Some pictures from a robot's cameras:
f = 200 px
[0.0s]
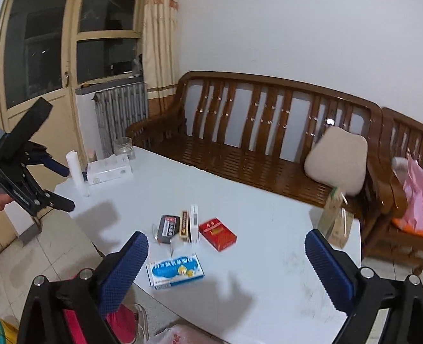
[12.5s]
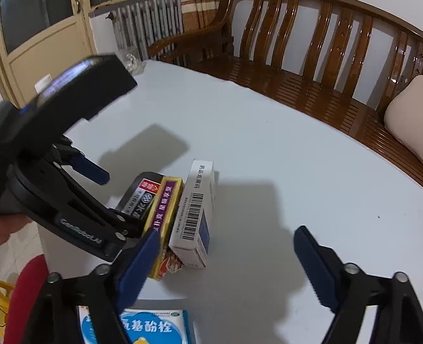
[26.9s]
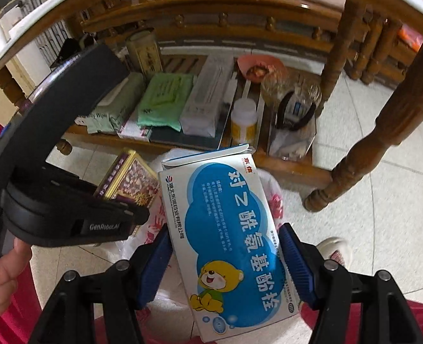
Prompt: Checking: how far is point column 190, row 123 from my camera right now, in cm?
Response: 35.2

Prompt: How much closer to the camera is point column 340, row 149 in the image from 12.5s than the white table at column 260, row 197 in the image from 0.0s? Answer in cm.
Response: 37.2

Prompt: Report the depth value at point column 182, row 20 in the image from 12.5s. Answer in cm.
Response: 100.6

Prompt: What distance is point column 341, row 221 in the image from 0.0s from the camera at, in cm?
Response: 45.1

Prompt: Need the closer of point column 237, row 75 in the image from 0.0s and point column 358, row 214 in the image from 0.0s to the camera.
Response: point column 358, row 214 in the image from 0.0s

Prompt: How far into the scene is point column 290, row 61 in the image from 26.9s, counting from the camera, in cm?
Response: 80.9

